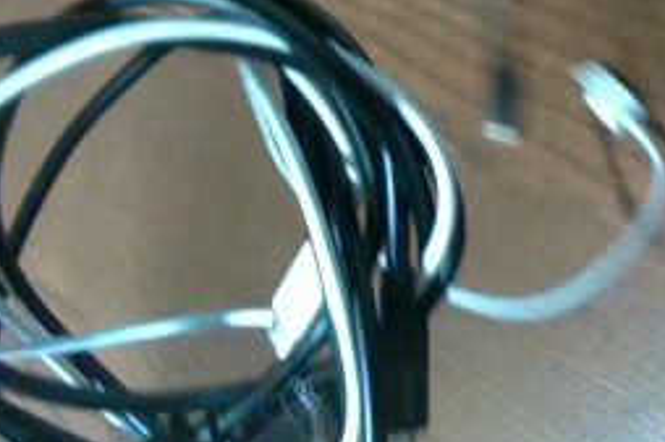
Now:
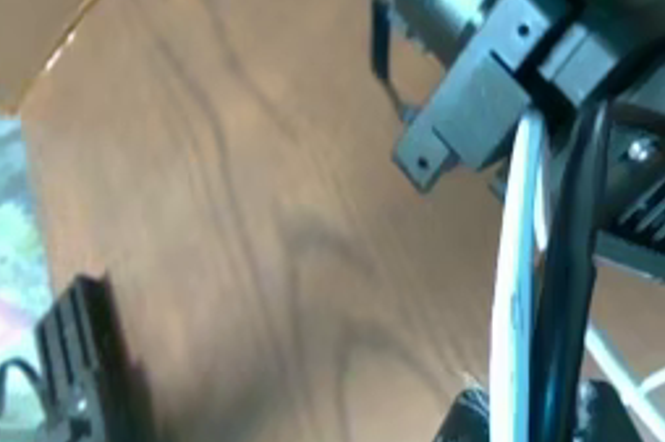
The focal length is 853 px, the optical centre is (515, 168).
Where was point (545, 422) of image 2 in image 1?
on the gripper
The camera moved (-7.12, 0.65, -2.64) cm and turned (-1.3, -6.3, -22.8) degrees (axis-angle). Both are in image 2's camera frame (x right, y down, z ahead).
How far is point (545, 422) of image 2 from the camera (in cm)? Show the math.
In image 1: it moves with the camera, so can't triangulate
Estimated depth ≈ 8.6 cm
